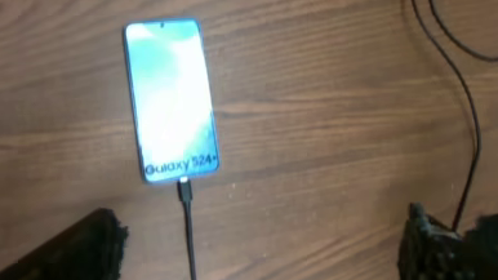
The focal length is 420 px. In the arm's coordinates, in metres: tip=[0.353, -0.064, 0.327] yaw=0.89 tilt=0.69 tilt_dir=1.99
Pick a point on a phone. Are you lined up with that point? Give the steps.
Phone: pixel (176, 129)
Going straight down, the gripper lands at: (144, 164)
Gap right in the image ≈ 0.029 m
Gap up in the image ≈ 0.034 m
Image right, in the arm's axes = (cos(yaw), sin(yaw)) = (cos(0.89), sin(0.89)) = (0.629, 0.777)
Image up, in the arm's axes = (-sin(yaw), cos(yaw)) = (-0.777, 0.629)
Move = gap right × image right + gap up × image up = 0.029 × (0.629, 0.777) + 0.034 × (-0.777, 0.629) = (-0.008, 0.044) m
Goal = tip + move = (0.353, -0.064) + (-0.008, 0.044) = (0.345, -0.020) m
Length of the move = √((-0.008)² + 0.044²) = 0.045 m
Lined up (within 0.02 m)? 0.045 ≥ 0.02, so no
